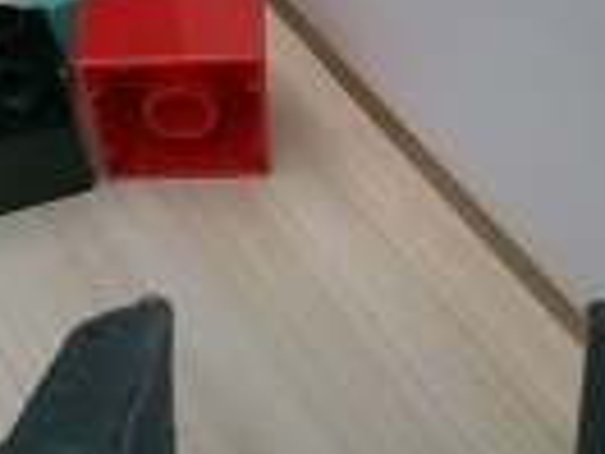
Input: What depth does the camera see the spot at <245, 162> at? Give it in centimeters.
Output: 19.1
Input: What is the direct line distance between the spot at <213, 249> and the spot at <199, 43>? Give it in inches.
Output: 1.5
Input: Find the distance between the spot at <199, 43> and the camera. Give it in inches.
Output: 6.6
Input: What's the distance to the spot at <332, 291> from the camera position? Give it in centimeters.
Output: 17.8
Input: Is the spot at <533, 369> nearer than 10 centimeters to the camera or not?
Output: no
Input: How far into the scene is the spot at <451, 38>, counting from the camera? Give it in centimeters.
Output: 15.8
